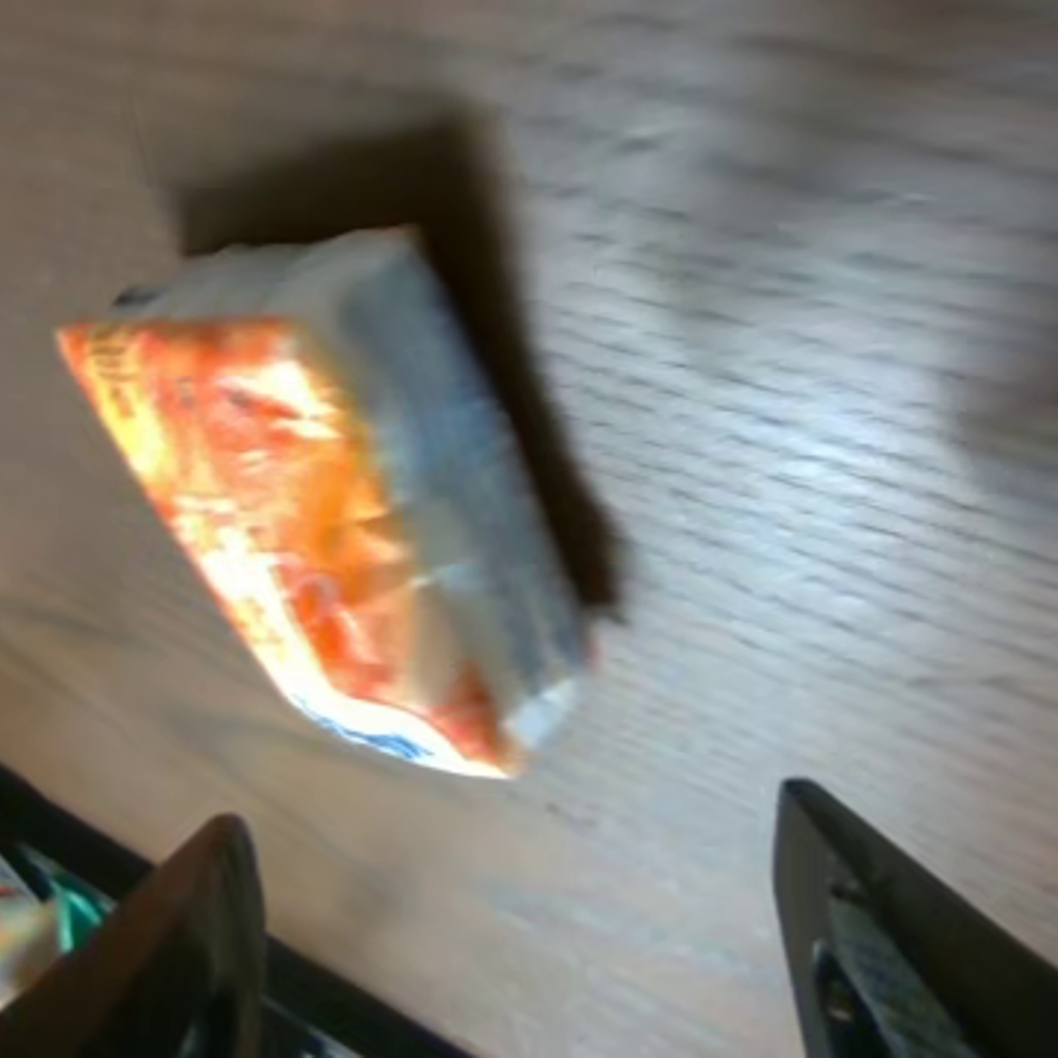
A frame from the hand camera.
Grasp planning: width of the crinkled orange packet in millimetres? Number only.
46
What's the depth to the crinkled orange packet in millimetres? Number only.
115
